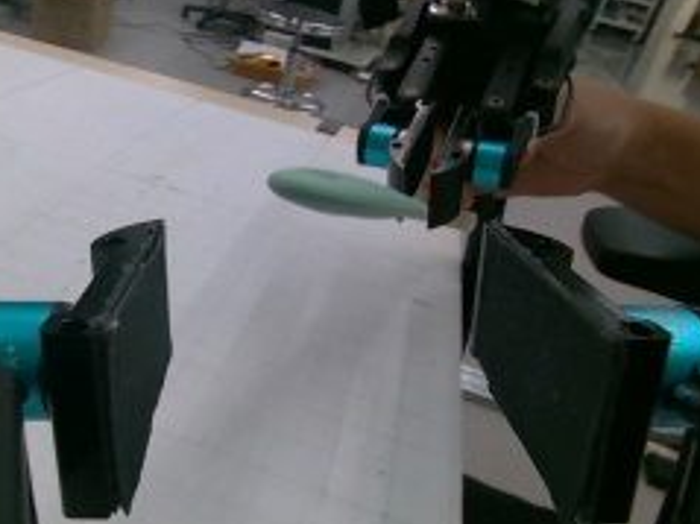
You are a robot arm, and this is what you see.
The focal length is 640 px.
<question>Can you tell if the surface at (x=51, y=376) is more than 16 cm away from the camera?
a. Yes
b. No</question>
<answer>b</answer>
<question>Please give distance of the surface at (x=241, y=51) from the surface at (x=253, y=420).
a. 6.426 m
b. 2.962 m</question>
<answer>b</answer>
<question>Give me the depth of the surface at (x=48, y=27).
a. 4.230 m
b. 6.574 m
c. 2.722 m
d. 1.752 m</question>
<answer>c</answer>
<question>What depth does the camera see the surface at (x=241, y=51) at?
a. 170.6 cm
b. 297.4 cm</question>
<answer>b</answer>
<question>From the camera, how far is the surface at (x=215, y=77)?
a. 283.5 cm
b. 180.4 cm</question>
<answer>a</answer>
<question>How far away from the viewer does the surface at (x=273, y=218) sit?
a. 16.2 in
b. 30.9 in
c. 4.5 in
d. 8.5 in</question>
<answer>a</answer>
